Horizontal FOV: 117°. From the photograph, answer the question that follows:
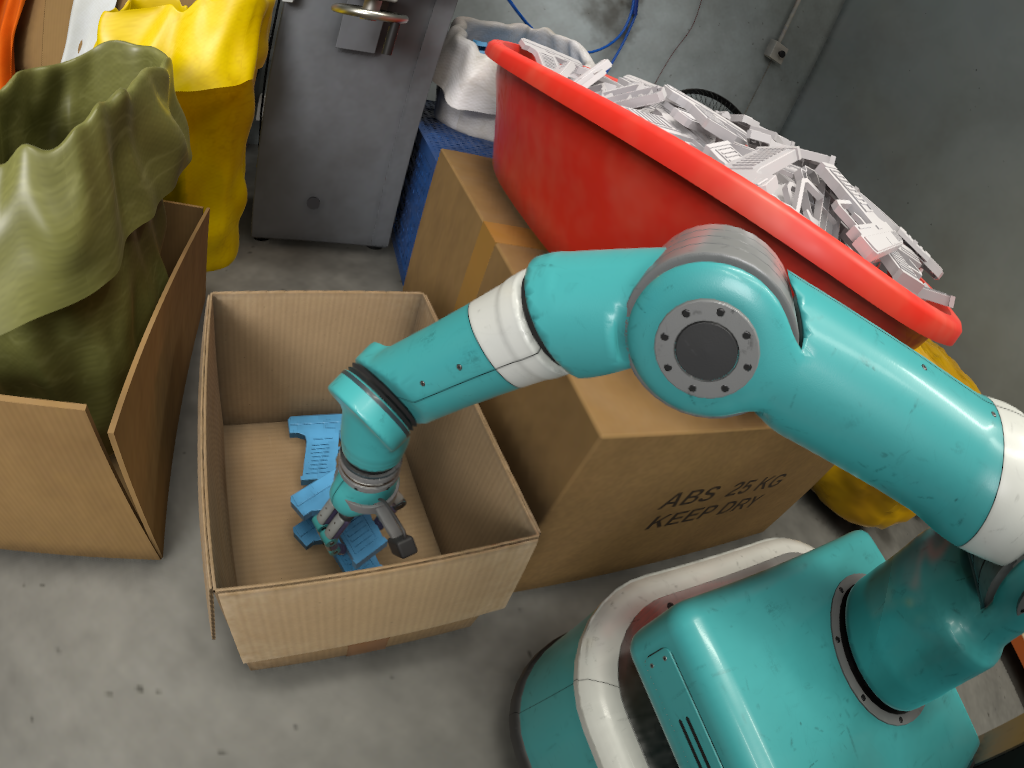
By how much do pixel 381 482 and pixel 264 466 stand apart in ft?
1.027

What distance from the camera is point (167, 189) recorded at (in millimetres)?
479

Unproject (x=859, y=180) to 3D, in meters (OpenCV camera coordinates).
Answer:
(1.498, -0.877, 1.683)

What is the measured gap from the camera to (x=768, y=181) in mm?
367

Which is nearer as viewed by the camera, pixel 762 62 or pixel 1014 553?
pixel 1014 553

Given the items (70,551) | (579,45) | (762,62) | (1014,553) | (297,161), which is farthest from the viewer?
(762,62)

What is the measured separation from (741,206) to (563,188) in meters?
0.263

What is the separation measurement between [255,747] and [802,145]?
2726 millimetres

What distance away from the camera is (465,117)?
1094mm

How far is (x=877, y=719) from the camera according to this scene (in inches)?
9.62

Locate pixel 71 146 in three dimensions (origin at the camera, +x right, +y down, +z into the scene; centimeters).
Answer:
(-37.6, -20.3, 27.7)

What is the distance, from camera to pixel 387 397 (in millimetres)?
366

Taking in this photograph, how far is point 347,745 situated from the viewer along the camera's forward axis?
0.426 meters

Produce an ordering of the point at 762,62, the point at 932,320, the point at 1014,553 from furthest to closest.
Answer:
1. the point at 762,62
2. the point at 932,320
3. the point at 1014,553

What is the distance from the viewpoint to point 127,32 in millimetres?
497

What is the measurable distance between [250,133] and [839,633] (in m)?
1.927

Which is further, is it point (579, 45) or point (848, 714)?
point (579, 45)

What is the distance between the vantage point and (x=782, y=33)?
1.623 meters

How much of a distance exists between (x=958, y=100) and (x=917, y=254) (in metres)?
1.682

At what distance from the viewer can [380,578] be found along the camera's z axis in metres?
0.364

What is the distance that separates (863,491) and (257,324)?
1139 mm

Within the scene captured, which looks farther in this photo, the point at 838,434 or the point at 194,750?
the point at 194,750

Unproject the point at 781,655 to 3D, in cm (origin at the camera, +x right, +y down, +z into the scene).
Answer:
(18.3, 18.4, 27.3)
